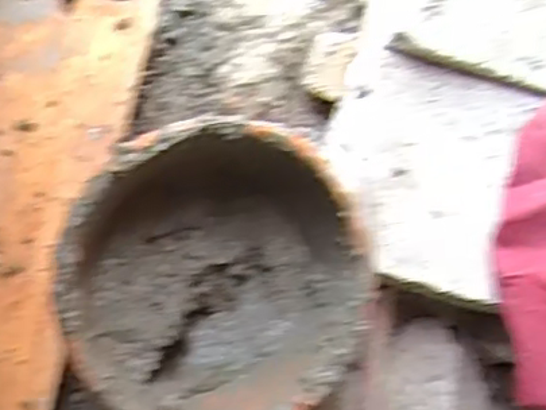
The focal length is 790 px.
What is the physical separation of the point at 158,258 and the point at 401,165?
23.3 cm

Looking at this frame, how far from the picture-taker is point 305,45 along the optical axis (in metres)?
0.79

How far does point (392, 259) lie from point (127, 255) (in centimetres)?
24.0

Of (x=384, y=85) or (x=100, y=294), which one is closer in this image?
(x=100, y=294)

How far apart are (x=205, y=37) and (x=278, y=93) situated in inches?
3.77

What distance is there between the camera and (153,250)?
672 mm

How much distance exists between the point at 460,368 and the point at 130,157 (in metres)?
0.41

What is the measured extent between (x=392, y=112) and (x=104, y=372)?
345 millimetres

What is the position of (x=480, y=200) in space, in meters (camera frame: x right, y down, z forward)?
(0.183, -0.004, 0.726)

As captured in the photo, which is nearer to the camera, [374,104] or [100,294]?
[100,294]

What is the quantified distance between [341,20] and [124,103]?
0.24 metres

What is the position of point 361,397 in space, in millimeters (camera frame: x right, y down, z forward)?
(88, 192, 802)

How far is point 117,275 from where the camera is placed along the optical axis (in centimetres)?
66.2

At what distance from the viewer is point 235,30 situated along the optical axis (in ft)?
2.60

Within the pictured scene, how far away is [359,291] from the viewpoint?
0.64 m

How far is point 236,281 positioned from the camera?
0.72 m

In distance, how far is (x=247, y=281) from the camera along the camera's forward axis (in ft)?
2.36

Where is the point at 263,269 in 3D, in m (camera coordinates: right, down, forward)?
(-0.009, 0.058, 0.718)

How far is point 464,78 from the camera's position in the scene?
0.74 m

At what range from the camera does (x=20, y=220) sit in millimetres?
707

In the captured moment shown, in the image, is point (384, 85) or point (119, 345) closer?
point (119, 345)
